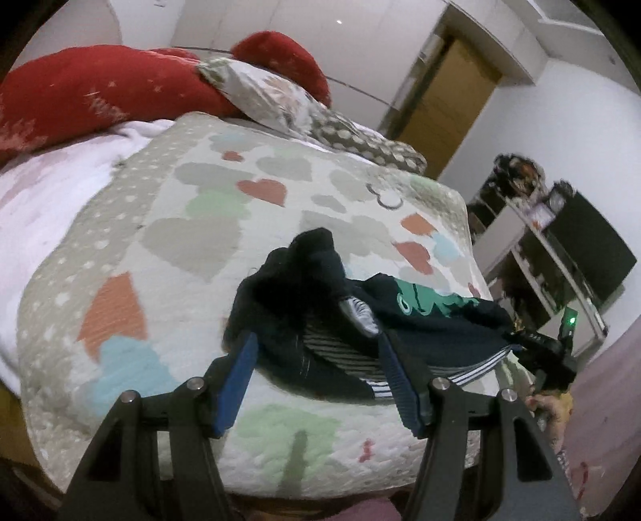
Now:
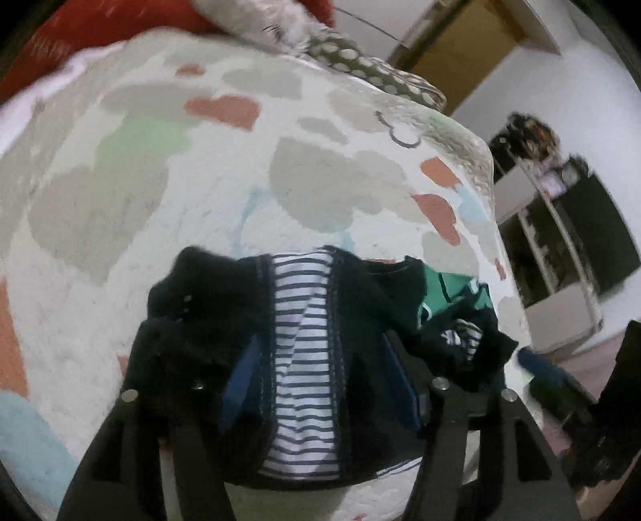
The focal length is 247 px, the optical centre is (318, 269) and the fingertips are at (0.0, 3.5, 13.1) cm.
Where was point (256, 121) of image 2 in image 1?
[285, 199]
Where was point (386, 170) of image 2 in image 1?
[374, 228]
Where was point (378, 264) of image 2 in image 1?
[366, 281]
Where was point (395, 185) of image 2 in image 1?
[380, 237]
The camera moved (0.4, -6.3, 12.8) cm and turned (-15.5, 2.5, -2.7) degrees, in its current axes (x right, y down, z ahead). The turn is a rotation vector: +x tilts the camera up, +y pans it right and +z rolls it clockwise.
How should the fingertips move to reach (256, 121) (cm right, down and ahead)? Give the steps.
Same point in image 1: (285, 199)
Lens distortion: too large to triangulate
Depth ≈ 23.0 cm
Right of the camera ≈ -6.8 cm
Down from the camera ≈ -16.2 cm
Offset = (right, down, depth) − fingertips = (-6.8, -16.2, 23.0) − (0.0, 3.5, 13.1) = (-6.8, -19.7, 9.9) cm
If I closed now, would that point be between the fingertips? no
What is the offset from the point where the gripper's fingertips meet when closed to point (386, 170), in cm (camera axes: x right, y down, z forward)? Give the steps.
Same point in image 1: (374, 228)
Lens distortion: too large to triangulate
Depth ≈ 29.2 cm
Right of the camera ≈ 8.8 cm
Down from the camera ≈ -12.6 cm
Offset = (right, down, depth) − fingertips = (8.8, -12.6, 29.2) − (0.0, 3.5, 13.1) = (8.8, -16.1, 16.1) cm
If I closed now, would that point be between the fingertips? no
